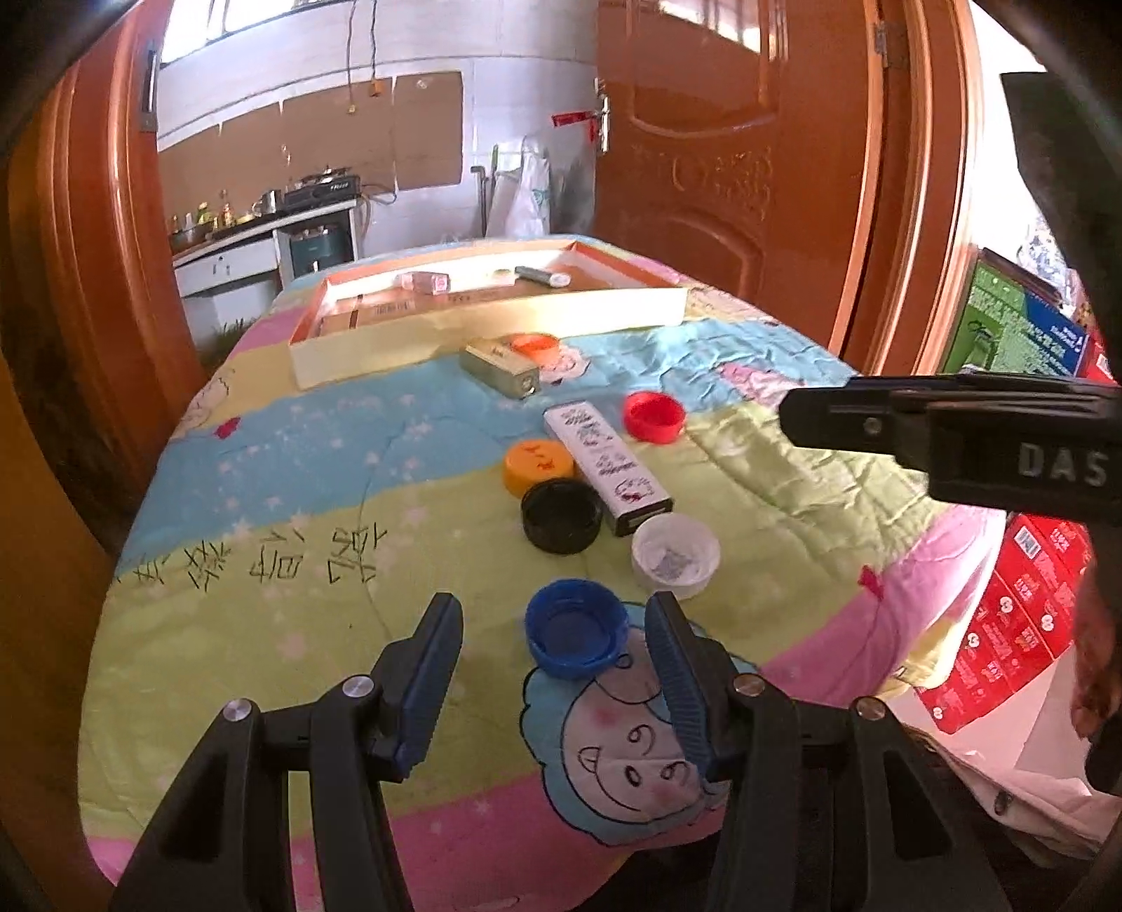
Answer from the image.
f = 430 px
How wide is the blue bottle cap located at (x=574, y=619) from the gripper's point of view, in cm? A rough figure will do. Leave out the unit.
3
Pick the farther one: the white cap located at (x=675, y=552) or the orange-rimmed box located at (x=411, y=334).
orange-rimmed box
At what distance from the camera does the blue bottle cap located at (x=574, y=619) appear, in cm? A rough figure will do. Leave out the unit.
13
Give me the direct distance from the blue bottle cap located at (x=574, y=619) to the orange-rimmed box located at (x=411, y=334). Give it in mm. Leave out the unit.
214
